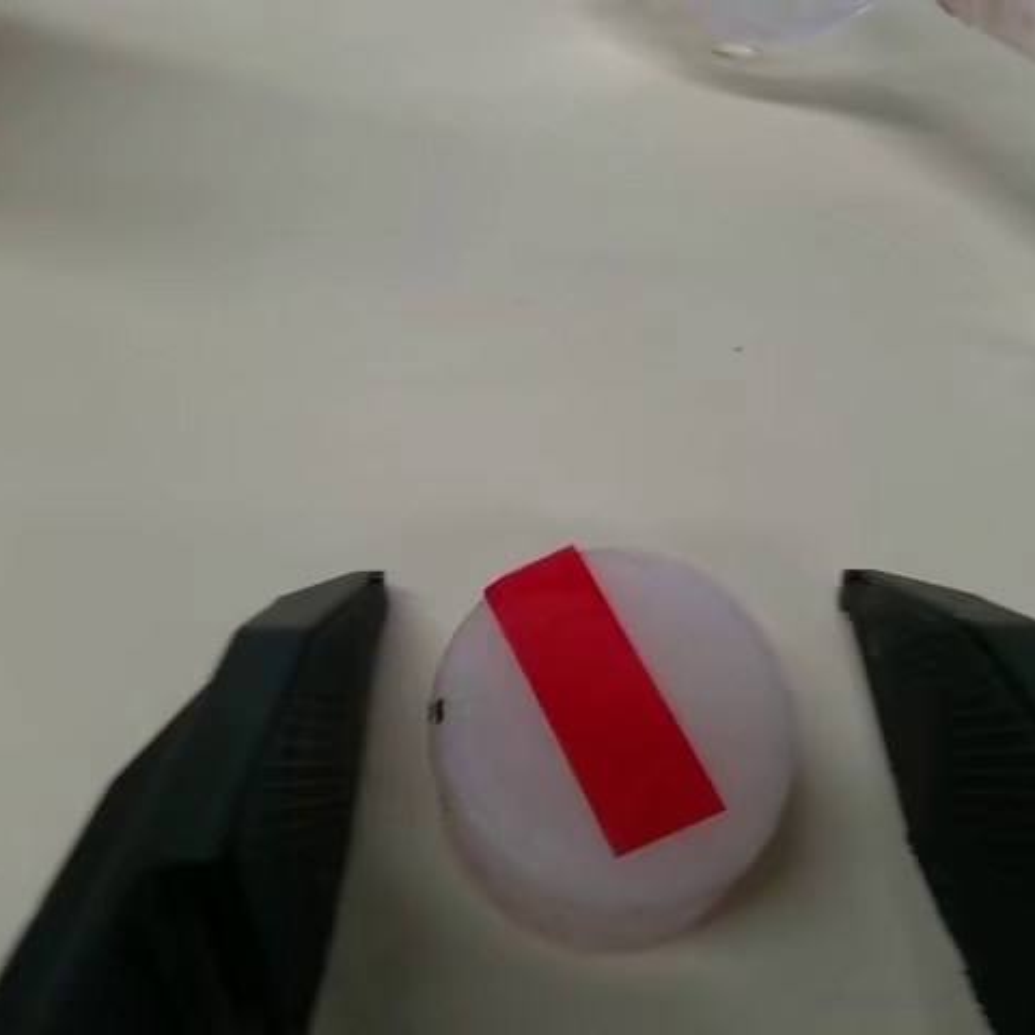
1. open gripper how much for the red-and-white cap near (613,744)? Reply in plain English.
About 4.0 centimetres across.
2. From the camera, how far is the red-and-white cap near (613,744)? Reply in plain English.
Looks like 8.2 centimetres.
